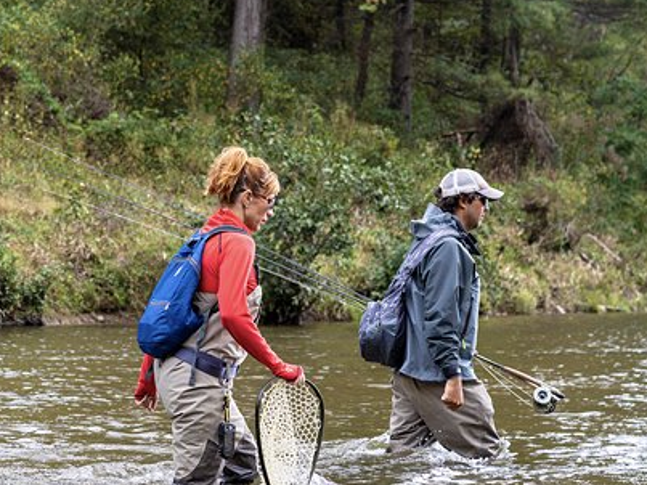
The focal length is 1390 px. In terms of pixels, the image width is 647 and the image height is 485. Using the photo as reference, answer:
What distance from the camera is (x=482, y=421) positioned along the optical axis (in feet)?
26.6

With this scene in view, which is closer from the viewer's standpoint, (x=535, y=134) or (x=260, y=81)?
(x=260, y=81)

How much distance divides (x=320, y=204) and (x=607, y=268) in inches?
437

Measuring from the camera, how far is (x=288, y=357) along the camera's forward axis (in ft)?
46.1

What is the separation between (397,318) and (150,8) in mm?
19392

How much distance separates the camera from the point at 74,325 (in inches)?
653

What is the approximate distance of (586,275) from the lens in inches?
1027

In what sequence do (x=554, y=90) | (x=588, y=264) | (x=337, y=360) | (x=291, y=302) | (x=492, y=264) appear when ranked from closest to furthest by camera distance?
(x=337, y=360) < (x=291, y=302) < (x=492, y=264) < (x=588, y=264) < (x=554, y=90)

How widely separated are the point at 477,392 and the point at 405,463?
23.2 inches

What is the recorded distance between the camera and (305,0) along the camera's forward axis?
104ft

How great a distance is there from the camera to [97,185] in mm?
20724

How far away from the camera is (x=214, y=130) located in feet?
79.0

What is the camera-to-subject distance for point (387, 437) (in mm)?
8697

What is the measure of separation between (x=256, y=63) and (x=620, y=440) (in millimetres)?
16649

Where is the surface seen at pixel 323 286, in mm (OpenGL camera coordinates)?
(-1, -534, -16858)

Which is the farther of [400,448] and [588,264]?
[588,264]

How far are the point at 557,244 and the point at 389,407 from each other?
16.5m

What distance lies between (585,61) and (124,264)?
2007cm

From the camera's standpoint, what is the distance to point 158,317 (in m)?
6.57

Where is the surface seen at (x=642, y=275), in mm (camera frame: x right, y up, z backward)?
(6269, -646, -27601)

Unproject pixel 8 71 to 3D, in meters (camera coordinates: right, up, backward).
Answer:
(-5.17, 2.81, -22.70)

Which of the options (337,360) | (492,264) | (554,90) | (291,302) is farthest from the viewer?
(554,90)

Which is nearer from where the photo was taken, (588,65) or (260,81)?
(260,81)
